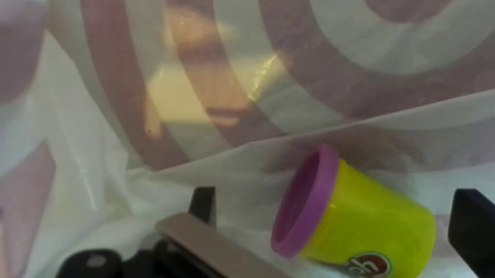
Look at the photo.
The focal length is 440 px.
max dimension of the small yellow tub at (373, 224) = 0.066 m
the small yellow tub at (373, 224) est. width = 0.042 m
